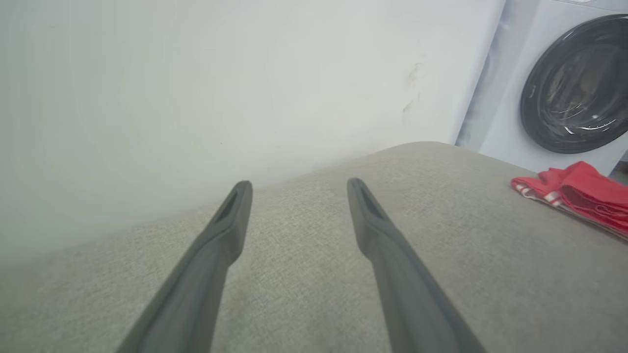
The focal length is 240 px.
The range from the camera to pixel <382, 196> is 0.29 m.
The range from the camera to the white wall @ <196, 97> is 0.36 m.
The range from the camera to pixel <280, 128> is 0.47 m.
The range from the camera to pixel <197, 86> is 0.35 m.
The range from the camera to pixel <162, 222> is 0.24 m.
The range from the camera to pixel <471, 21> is 0.72 m.
